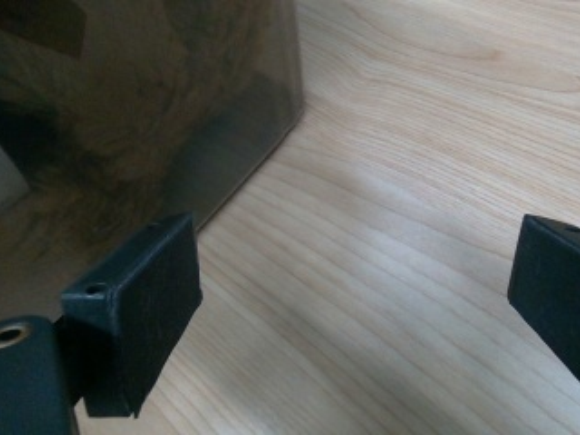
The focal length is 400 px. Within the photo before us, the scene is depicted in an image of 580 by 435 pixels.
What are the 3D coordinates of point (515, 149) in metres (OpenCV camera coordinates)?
(0.095, -0.029, 0.160)

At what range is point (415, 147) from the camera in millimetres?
171

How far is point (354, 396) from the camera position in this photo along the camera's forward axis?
12.7 cm

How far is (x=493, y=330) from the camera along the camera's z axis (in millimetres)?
127

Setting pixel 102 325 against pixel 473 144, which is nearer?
pixel 102 325

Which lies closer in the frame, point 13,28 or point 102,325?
point 102,325

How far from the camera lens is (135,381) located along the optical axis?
7.1 centimetres

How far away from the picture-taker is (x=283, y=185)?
6.87 inches

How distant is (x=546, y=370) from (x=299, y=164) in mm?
121

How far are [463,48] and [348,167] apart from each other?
0.308 ft

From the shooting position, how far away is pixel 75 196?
0.12 meters

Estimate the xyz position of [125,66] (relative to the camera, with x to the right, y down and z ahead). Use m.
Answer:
(-0.046, -0.042, 0.113)

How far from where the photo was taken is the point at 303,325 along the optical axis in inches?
5.57

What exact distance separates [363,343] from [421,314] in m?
0.02

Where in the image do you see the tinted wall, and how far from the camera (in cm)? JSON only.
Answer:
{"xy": [115, 118], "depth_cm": 11.7}

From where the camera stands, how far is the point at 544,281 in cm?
8.2

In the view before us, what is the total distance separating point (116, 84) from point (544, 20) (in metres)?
0.21

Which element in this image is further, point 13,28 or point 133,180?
point 133,180
